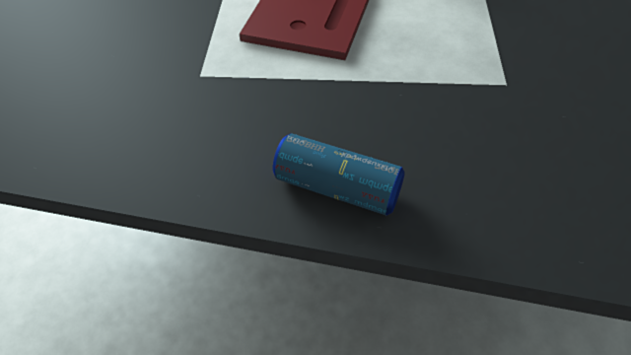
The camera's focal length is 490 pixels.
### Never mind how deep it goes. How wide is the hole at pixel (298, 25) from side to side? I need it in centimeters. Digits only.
2.3

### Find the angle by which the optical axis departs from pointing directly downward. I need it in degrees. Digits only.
36

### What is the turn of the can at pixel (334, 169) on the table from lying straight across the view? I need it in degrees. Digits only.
22

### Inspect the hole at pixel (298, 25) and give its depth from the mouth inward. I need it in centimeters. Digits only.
0.4

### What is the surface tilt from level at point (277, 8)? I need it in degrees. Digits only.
0

